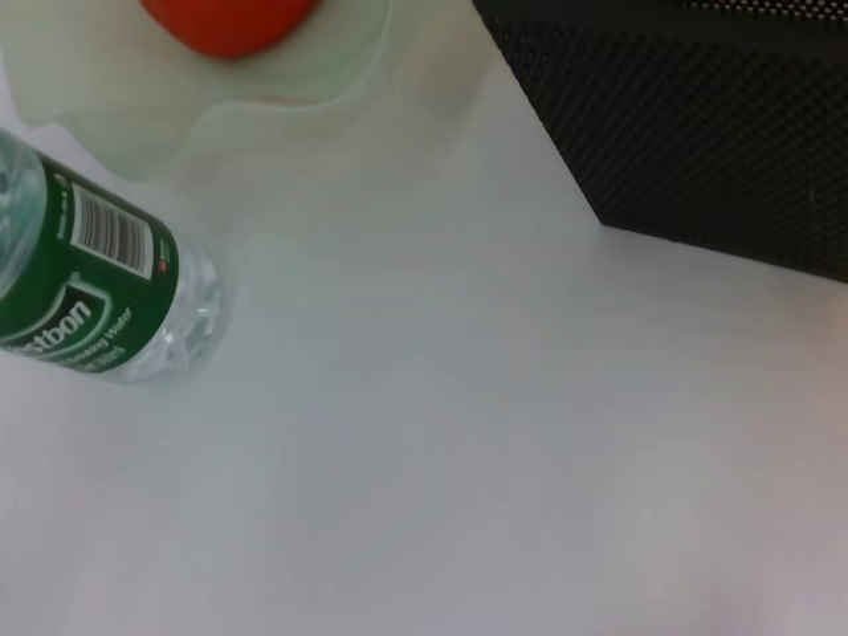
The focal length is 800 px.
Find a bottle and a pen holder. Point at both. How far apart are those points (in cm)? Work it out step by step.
Bottle: at (92, 285), depth ≈ 23.7 cm
Pen holder: at (716, 134), depth ≈ 16.3 cm
Difference across the image ≈ 15.9 cm
Depth difference = 23.7 - 16.3 = 7.4 cm
Distance = sqrt(difference across the image^2 + depth difference^2) = sqrt(15.9^2 + 7.4^2) = 17.5 cm
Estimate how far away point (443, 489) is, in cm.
23.7
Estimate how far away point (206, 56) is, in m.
0.33
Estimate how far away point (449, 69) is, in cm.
28.3
